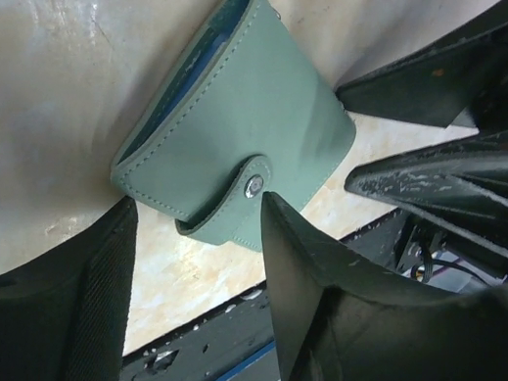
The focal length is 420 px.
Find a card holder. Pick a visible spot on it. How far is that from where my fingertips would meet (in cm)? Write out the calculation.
Where the fingertips would meet: pixel (201, 202), depth: about 14.9 cm
Card holder: pixel (245, 131), depth: about 15.0 cm
Forward = object depth - fingertip depth = 15.0 - 14.9 = 0.1 cm
Right of the fingertips: about 1.5 cm
Down from the fingertips: about -2.5 cm
Distance = sqrt(forward^2 + right^2 + down^2) = sqrt(0.1^2 + 1.5^2 + (-2.5)^2) = 2.9 cm
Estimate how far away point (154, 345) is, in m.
0.207
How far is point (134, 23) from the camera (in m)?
0.122
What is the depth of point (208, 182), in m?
0.152
